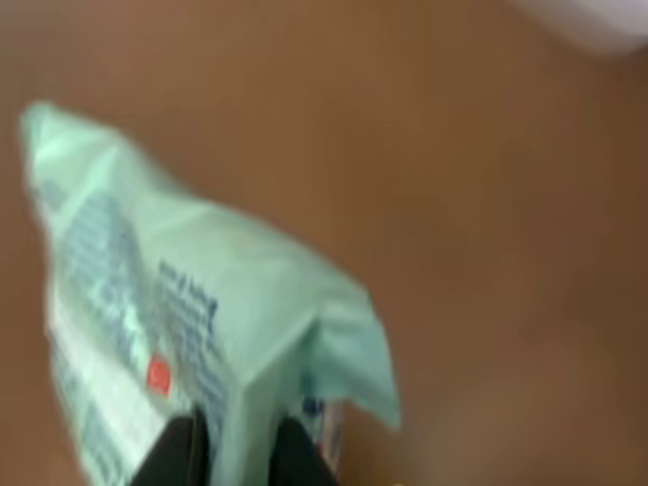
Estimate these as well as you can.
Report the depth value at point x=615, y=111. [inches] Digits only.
13
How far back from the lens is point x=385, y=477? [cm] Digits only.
33
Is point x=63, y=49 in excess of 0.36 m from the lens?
no
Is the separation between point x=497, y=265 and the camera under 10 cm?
no
